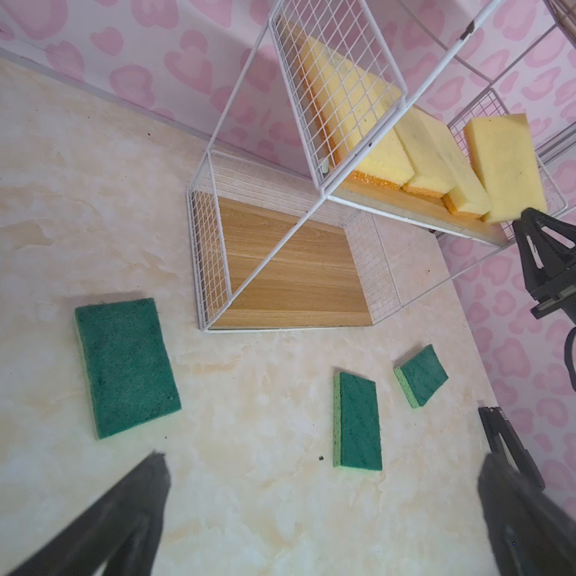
If the camera pans right, does the green sponge @ (132,385) leave the frame later or earlier than whatever is at the centre right now?
[A] earlier
[B] later
-> A
Suppose I rotate this shot 90° counterclockwise to make it portrait. Will the green sponge @ (132,385) sit higher or lower in the frame than the yellow sponge @ (500,145)?
[A] higher
[B] lower
-> B
In a top-to-bottom list of what's in the photo, would the green sponge @ (132,385) be placed after the yellow sponge @ (500,145)?
[A] yes
[B] no
-> A
